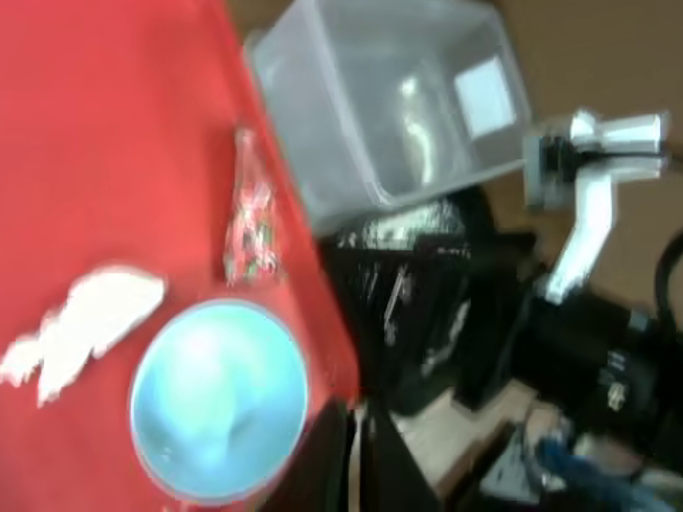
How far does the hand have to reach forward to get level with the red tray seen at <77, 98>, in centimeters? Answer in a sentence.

The approach depth from the fingertips to the red tray seen at <77, 98> is about 24.5 cm.

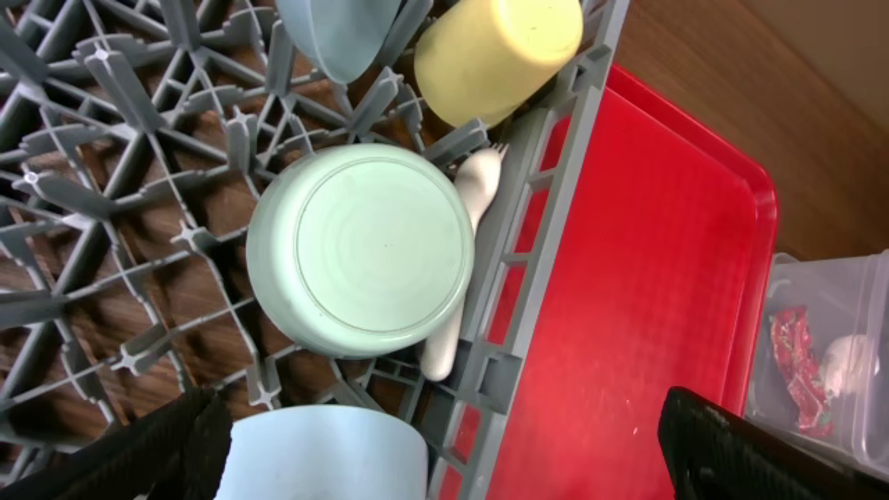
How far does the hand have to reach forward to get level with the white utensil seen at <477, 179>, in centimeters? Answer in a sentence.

The approach depth from the fingertips to the white utensil seen at <477, 179> is about 21.6 cm.

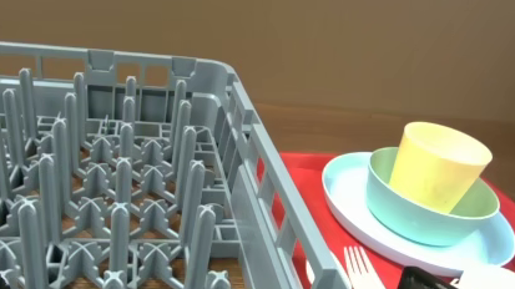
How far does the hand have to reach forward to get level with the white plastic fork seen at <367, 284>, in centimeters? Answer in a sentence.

The approach depth from the fingertips to the white plastic fork seen at <367, 284> is about 17.2 cm.

